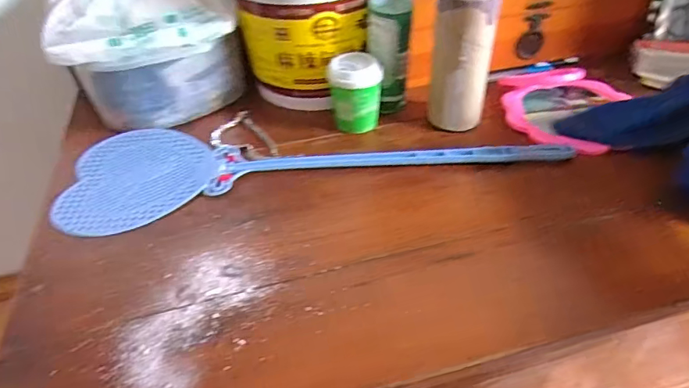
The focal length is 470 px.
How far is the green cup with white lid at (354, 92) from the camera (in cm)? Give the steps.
Opposite edges: (354, 51), (354, 133)
Actual size ≈ 9.1 cm
Apparent size = 133 − 51 = 82 px
Distance = focal length × actual size / apparent size = 470 × 9.1 / 82 = 52.2 cm
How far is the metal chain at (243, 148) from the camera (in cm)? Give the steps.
Opposite edges: (209, 143), (275, 143)
Actual size ≈ 7.5 cm
Apparent size = 275 − 209 = 66 px
Distance = focal length × actual size / apparent size = 470 × 7.5 / 66 = 53.4 cm
